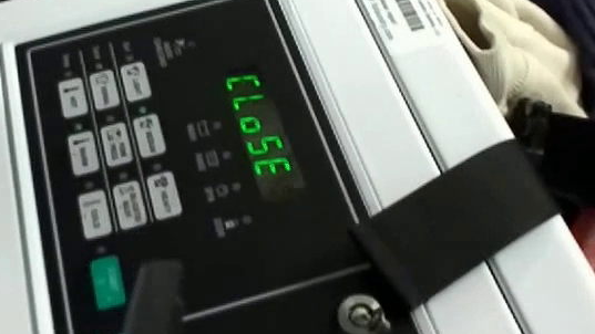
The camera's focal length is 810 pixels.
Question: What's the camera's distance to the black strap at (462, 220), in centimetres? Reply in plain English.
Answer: The black strap at (462, 220) is at a depth of 33 centimetres.

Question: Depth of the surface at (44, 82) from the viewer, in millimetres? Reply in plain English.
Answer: Looking through the camera, the surface at (44, 82) is about 397 millimetres away.

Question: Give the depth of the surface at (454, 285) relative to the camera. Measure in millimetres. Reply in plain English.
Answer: In camera coordinates, the surface at (454, 285) has a depth of 319 millimetres.

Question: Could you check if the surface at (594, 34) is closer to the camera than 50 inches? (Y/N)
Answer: Y

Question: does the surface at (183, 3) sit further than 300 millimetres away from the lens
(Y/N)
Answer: Y

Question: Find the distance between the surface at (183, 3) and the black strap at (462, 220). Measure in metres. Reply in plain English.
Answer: From the surface at (183, 3) to the black strap at (462, 220) it is 0.19 metres.

